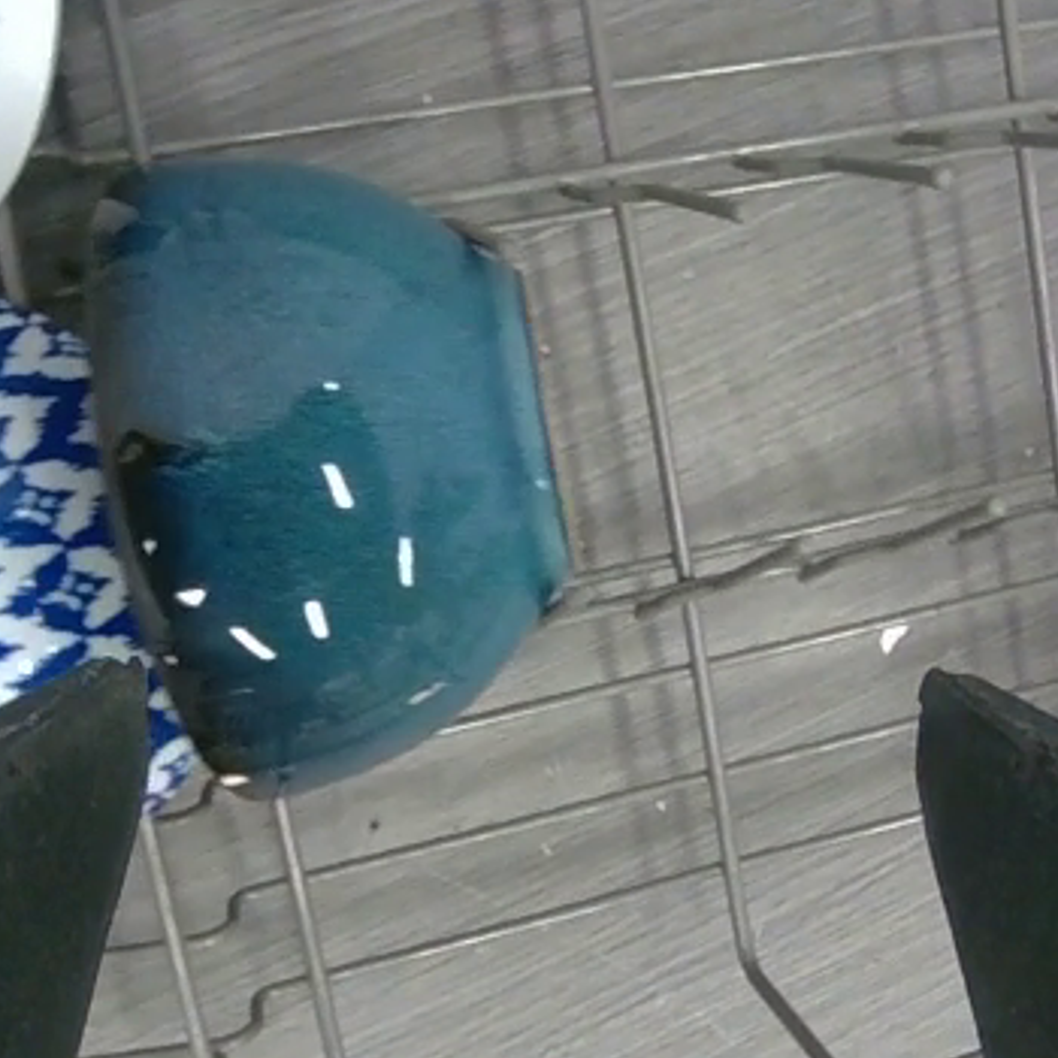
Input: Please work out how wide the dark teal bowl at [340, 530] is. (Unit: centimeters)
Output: 7.1 centimeters
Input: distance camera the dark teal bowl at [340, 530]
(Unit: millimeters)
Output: 204 millimeters
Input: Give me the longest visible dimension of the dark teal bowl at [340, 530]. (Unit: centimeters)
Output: 10.4 centimeters
